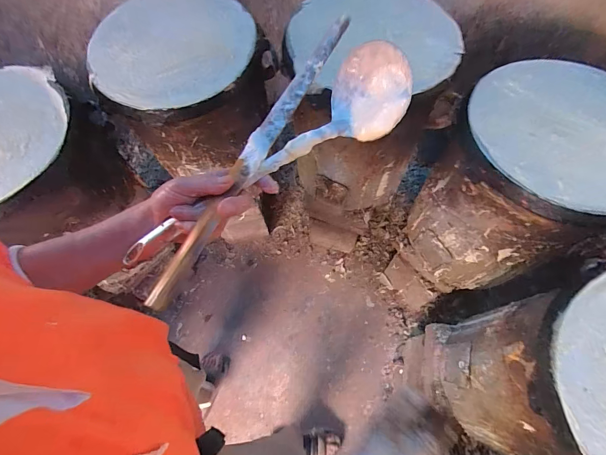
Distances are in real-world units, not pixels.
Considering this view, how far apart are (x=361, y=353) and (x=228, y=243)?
708 mm

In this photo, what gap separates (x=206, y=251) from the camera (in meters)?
1.443

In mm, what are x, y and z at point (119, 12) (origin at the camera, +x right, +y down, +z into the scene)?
(-426, -499, 768)

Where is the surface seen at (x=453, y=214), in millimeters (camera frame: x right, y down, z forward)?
(350, -30, 767)

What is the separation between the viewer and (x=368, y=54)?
0.336 m

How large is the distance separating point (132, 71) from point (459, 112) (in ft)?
2.425

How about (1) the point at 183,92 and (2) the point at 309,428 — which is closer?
(1) the point at 183,92

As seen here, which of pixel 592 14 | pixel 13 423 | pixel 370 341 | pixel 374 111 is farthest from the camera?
pixel 370 341

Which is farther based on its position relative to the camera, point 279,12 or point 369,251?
point 369,251

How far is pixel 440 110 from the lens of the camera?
0.804m

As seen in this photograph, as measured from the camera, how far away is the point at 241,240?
1.412m

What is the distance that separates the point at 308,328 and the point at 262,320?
184 millimetres

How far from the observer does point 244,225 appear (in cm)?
129.6

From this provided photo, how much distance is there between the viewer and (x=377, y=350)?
4.160ft

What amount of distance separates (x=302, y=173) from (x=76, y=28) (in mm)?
917

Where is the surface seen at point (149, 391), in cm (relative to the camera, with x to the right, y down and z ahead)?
(-13.6, 14.6, 29.4)

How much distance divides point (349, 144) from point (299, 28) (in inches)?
11.00

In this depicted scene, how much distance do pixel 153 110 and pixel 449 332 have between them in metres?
0.953

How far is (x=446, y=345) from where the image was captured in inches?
37.42

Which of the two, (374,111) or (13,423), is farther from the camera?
(374,111)

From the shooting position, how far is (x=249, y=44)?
734 mm

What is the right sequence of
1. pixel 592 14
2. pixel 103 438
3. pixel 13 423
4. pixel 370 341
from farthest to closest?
pixel 370 341 → pixel 592 14 → pixel 103 438 → pixel 13 423
